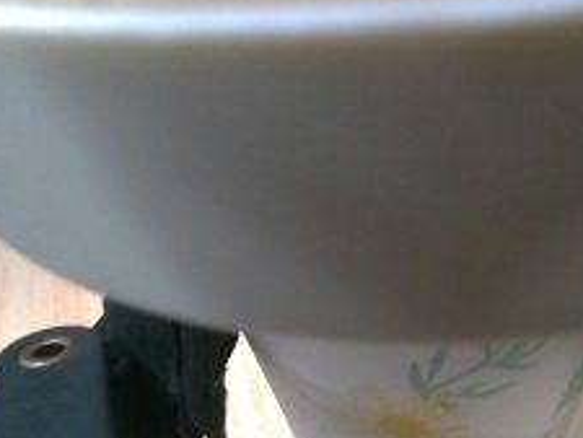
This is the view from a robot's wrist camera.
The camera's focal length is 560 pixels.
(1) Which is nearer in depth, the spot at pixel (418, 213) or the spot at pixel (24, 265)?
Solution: The spot at pixel (418, 213).
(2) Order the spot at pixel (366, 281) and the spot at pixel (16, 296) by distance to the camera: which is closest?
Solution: The spot at pixel (366, 281).
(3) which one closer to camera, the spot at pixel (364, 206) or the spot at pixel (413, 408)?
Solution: The spot at pixel (364, 206).
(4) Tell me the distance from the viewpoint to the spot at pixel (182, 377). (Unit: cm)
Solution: 7.3 centimeters.
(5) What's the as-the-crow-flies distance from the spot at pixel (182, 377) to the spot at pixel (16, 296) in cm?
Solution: 24.8 centimeters.
